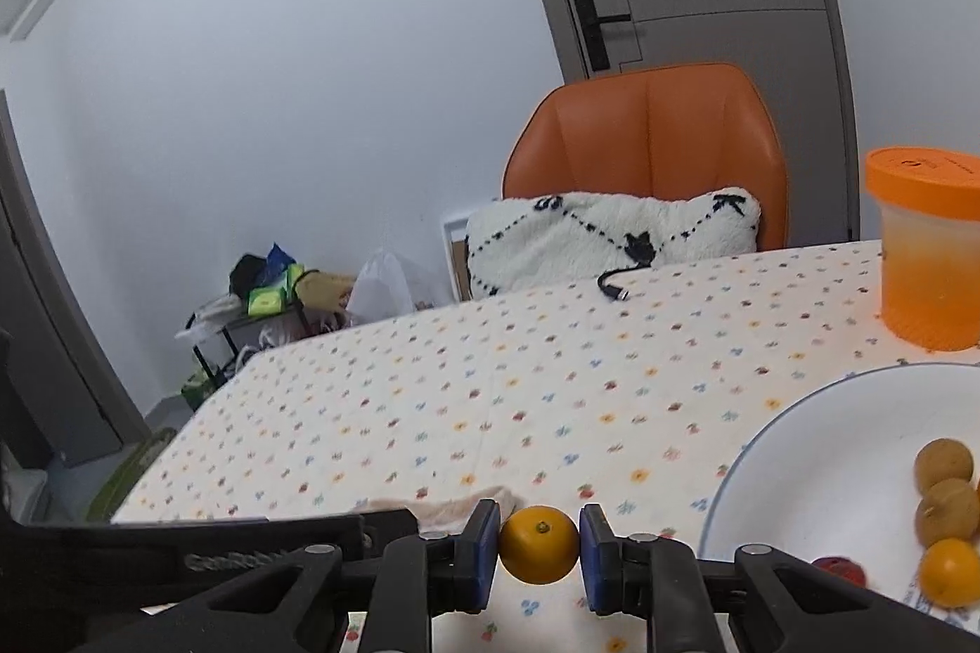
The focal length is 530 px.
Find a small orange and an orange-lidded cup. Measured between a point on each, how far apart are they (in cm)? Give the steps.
Small orange: at (539, 545), depth ≈ 11.9 cm
Orange-lidded cup: at (940, 246), depth ≈ 21.7 cm
Difference across the image ≈ 24.3 cm
Depth difference = 21.7 - 11.9 = 9.8 cm
Total distance = sqrt(difference across the image^2 + depth difference^2) = sqrt(24.3^2 + 9.8^2) = 26.2 cm
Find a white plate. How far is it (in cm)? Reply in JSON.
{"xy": [810, 443], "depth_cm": 18.6}
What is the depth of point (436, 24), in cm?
127.6
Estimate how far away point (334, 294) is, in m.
1.63
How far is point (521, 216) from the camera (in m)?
0.78
